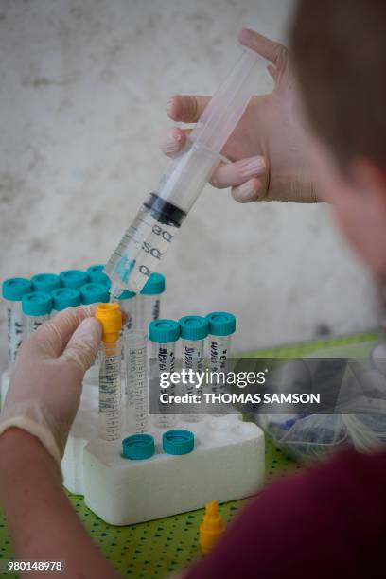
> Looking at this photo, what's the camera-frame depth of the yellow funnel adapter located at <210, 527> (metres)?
0.818
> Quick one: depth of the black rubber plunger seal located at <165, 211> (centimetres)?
86.9
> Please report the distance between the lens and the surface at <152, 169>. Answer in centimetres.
113.3
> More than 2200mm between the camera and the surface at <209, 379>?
No.
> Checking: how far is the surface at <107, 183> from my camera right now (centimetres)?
112.2
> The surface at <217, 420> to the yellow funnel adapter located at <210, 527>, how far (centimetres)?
10.5
